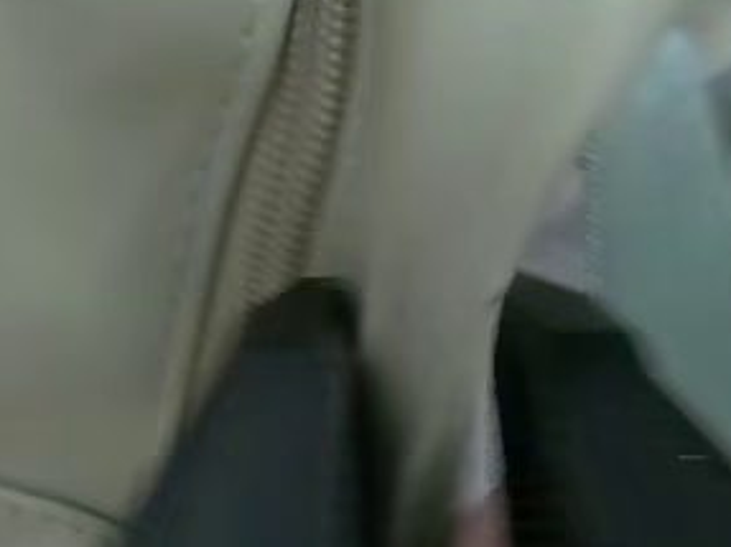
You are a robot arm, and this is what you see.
1. Depth of the spot at pixel [34, 118] from the viewer, in millimetres? Leave out the unit.
107
2. Can you tell me whether the spot at pixel [383, 31] or the spot at pixel [21, 428] is closer to the camera?
spot at pixel [383, 31]
3. Judging from the image, how far is the spot at pixel [159, 225] from the spot at pixel [454, 538], in millimetres? Leave out the unit.
47
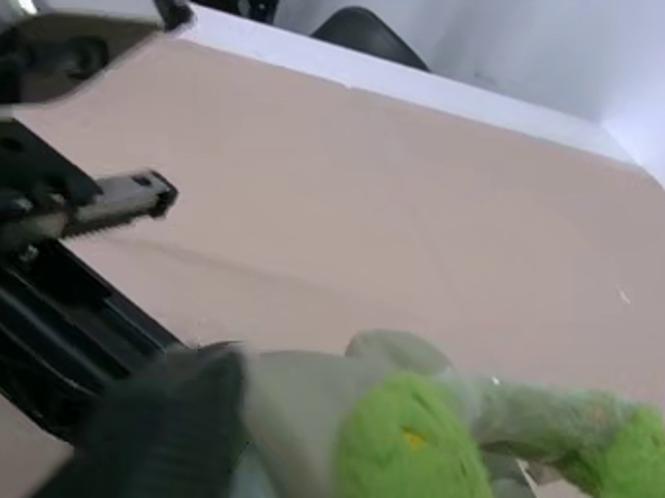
4. Depth of the spot at pixel [640, 458] from the viewer, in millimetres? Leave out the unit.
141
5. Can you tell me whether the spot at pixel [336, 400] or the spot at pixel [55, 477] is closer to the camera?
spot at pixel [55, 477]
6. Judging from the image, how far is the spot at pixel [55, 477] from the spot at pixel [103, 433], in millimetres? Leave out the unit.
6
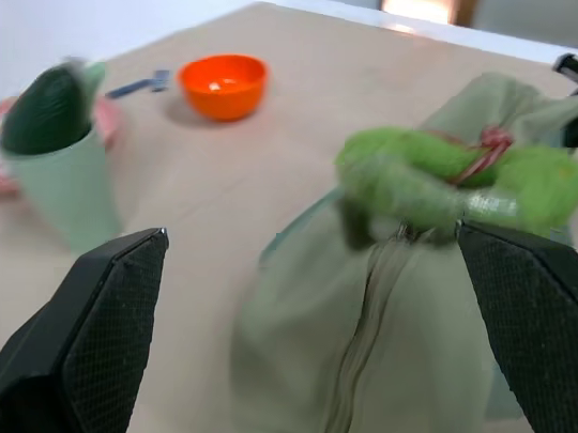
7. Depth of the spot at pixel [108, 395] from the viewer, in millimetres? Leave out the unit.
67
8. Can you tell me whether the spot at pixel [369, 357] or the spot at pixel [525, 321] is closer to the camera?
spot at pixel [525, 321]
9. Judging from the image, how far is the spot at pixel [369, 357] from the spot at pixel [545, 295], in millimetres? Leave out the unit.
123
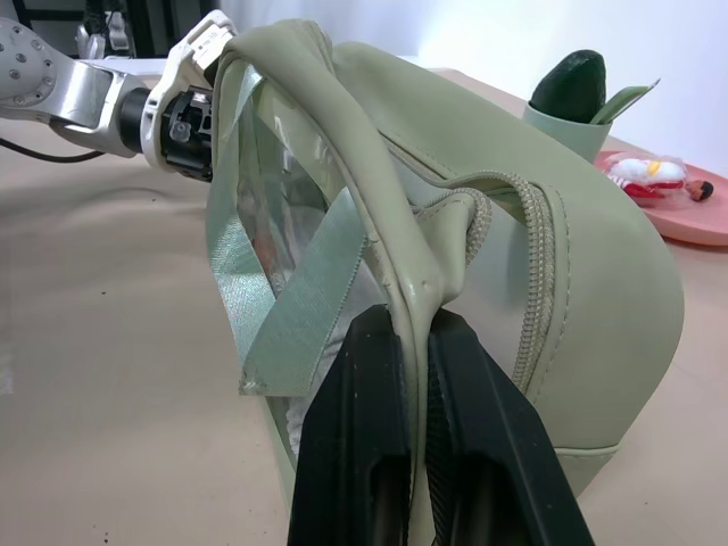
10. Depth of the spot at pixel [575, 429] from the viewer, in millimetres? Leave out the unit.
106
11. Can you tell me whether the spot at pixel [479, 188] or the spot at pixel [262, 98] is closer to the camera?
spot at pixel [479, 188]
12. Judging from the image, how far is the spot at pixel [262, 98] from the spot at pixel [199, 143], in millimetres? Leave out the unit.
161
